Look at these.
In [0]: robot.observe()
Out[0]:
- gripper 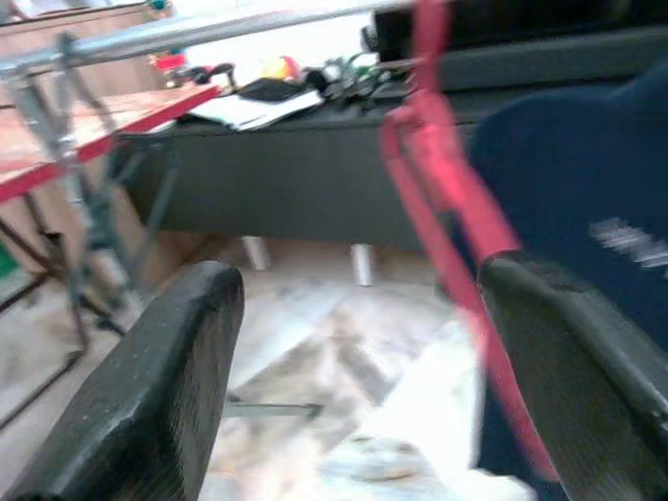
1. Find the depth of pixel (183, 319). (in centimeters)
6.8
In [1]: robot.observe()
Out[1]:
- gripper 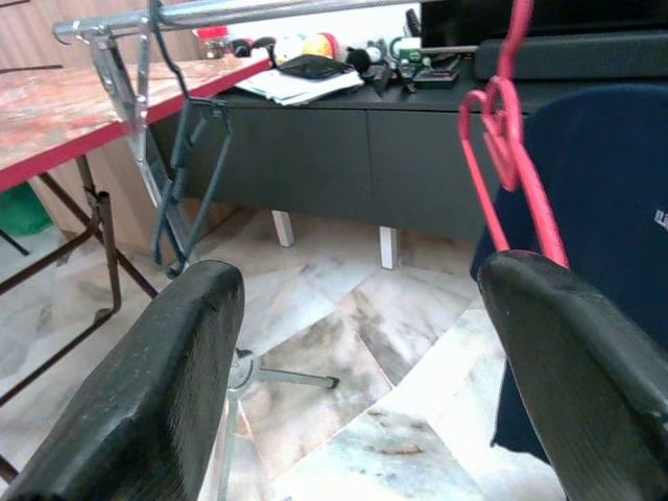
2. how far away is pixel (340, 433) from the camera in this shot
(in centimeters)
93.1
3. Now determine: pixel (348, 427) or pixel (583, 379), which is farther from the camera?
pixel (348, 427)
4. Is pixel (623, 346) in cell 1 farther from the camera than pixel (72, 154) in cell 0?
no
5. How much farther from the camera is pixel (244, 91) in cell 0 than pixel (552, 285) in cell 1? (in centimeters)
102.3
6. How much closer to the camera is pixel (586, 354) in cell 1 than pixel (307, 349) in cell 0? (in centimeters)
109.4
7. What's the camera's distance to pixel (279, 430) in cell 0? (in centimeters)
97.1
